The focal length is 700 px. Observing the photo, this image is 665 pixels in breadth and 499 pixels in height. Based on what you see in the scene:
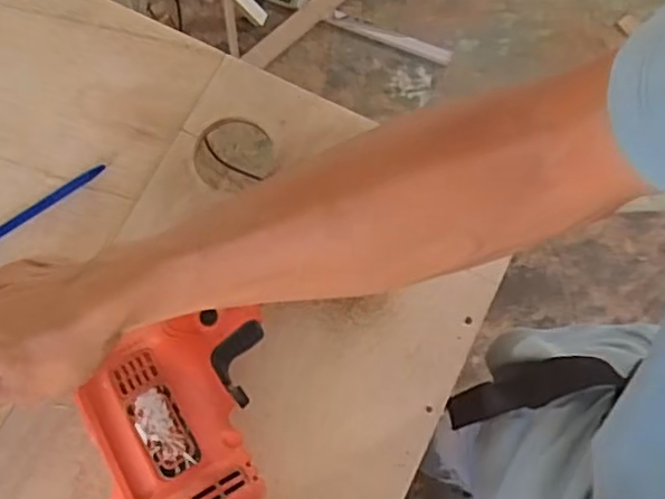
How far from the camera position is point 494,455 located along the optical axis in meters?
0.51

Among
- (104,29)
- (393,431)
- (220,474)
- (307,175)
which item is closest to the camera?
(307,175)

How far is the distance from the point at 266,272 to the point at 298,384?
16.2 cm

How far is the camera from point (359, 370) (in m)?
0.50

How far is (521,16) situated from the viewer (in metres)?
1.48

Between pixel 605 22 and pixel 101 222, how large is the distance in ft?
4.25

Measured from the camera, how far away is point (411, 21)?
146.1 cm

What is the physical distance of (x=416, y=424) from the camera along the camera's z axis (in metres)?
0.50

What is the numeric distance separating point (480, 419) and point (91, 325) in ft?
1.02

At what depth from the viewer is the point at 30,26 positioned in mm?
553

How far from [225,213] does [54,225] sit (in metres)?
0.21

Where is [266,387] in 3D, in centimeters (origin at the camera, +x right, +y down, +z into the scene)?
(-4.7, 9.6, 48.9)

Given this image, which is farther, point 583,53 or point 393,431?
point 583,53

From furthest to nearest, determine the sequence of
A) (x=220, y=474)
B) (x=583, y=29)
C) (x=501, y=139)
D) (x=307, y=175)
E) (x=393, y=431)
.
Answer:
(x=583, y=29) > (x=393, y=431) > (x=220, y=474) > (x=307, y=175) > (x=501, y=139)

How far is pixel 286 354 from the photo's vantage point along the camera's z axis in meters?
0.50

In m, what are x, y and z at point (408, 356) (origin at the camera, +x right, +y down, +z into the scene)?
(0.053, 0.075, 0.507)

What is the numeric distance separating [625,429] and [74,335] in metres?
0.28

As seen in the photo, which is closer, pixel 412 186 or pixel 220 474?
pixel 412 186

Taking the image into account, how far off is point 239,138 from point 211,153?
2.5cm

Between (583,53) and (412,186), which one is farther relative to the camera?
(583,53)

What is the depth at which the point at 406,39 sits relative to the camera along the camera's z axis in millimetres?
1460

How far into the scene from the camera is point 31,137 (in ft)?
1.73

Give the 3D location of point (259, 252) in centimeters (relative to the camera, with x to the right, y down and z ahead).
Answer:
(-3.7, 0.1, 34.9)
